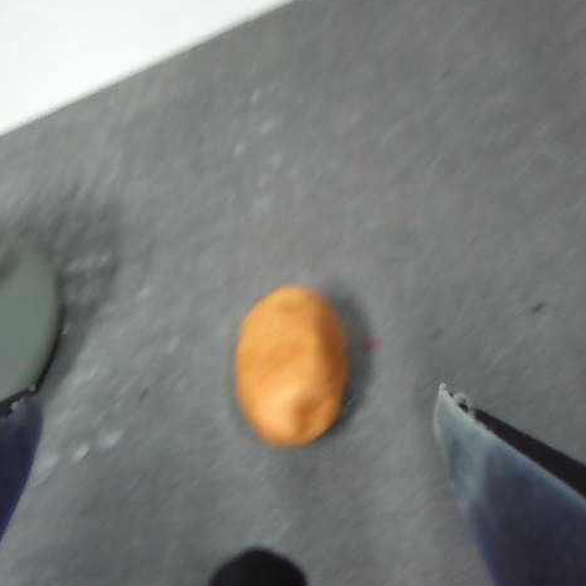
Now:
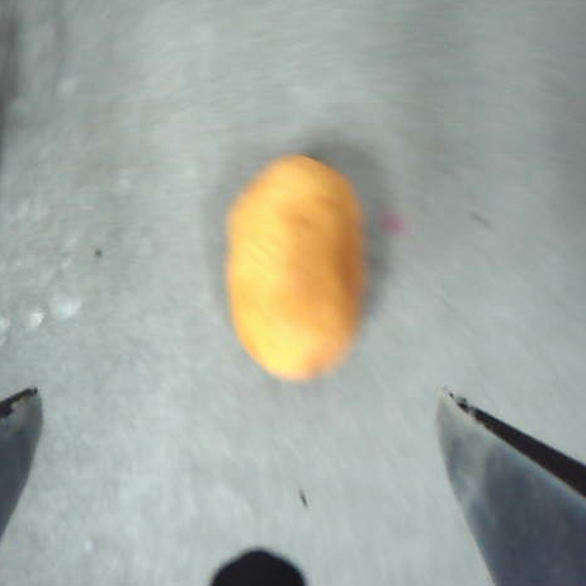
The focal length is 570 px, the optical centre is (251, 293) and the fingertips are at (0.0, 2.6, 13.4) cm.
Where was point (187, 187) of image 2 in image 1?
[218, 341]
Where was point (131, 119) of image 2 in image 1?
[185, 306]
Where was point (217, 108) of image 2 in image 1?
[246, 289]
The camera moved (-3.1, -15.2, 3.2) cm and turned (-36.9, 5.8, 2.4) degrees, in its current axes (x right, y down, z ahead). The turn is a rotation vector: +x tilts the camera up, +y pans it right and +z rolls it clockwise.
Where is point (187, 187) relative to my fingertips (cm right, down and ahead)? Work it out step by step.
In image 1: (218, 341)
Lens distortion: small
Corrected for the turn = (218, 341) rotated by (36.9, -5.8, -2.4) degrees = (140, -63)
Parallax in y = -63 - 187 = -250 px
Pixels from centre = -63 - 293 = -356 px
Depth = (focal length × move down - pixels from centre × move ahead) / parallax = (570 × (-15.2) - (-356) × 3.2) / (-250) = (-8664 - (-1139.2)) / (-250) = -7524.8 / (-250) = 30.1 cm
Right of the camera = (x - centre x) × depth / focal length = (187 - 251) × 30.1 / 570 = -3.4 cm
Down from the camera = (y - centre y) × depth / focal length = (187 - 293) × 30.1 / 570 = -5.6 cm
From the fingertips = (right, down, depth) - fingertips = (-3.4, -5.6, 30.1) - (0.0, 2.6, 13.4) = (-3.4, -8.2, 16.7) cm
Would closing now pinch that exact spot? no
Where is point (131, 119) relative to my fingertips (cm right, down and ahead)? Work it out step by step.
In image 1: (185, 306)
Lens distortion: small
Corrected for the turn = (185, 306) rotated by (36.9, -5.8, -2.4) degrees = (93, -114)
Parallax in y = -114 - 119 = -233 px
Pixels from centre = -114 - 293 = -407 px
Depth = (focal length × move down - pixels from centre × move ahead) / parallax = (570 × (-15.2) - (-407) × 3.2) / (-233) = (-8664 - (-1302.4)) / (-233) = -7361.6 / (-233) = 31.6 cm
Right of the camera = (x - centre x) × depth / focal length = (131 - 251) × 31.6 / 570 = -6.7 cm
Down from the camera = (y - centre y) × depth / focal length = (119 - 293) × 31.6 / 570 = -9.6 cm
From the fingertips = (right, down, depth) - fingertips = (-6.7, -9.6, 31.6) - (0.0, 2.6, 13.4) = (-6.7, -12.2, 18.2) cm
Would closing now pinch that exact spot? no
